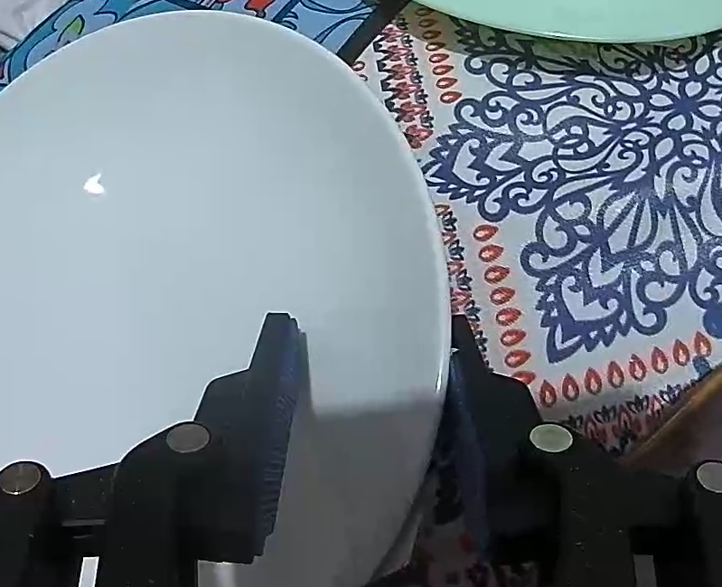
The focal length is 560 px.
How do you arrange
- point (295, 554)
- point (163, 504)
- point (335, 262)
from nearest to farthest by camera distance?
point (163, 504)
point (295, 554)
point (335, 262)

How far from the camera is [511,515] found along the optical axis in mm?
71

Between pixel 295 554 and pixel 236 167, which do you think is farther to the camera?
pixel 236 167

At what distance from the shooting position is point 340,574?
96mm

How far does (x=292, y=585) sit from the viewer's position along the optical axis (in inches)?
3.88

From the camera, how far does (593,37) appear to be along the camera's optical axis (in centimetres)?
12.1

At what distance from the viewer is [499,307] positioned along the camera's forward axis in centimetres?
12.3

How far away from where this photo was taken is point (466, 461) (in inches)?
3.38

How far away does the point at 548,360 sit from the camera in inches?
4.59

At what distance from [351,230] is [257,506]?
0.07 meters

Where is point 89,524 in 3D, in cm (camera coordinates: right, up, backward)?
(-3.8, -3.4, -6.8)

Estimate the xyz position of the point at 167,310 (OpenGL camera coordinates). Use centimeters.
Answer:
(-5.2, -0.6, -14.6)

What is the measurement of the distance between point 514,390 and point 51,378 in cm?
13.0

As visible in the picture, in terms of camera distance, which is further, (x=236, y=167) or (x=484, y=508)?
(x=236, y=167)

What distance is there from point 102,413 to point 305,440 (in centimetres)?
6.4

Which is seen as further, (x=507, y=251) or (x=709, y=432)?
(x=507, y=251)

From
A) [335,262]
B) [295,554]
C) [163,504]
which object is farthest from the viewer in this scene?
[335,262]

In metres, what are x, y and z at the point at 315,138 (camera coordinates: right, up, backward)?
(-0.011, 0.036, -0.128)

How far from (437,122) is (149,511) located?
11.4 cm

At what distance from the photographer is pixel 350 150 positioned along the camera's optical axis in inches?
4.81

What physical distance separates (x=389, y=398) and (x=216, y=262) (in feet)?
0.21

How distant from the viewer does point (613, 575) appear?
0.06 meters

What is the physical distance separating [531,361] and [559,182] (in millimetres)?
43
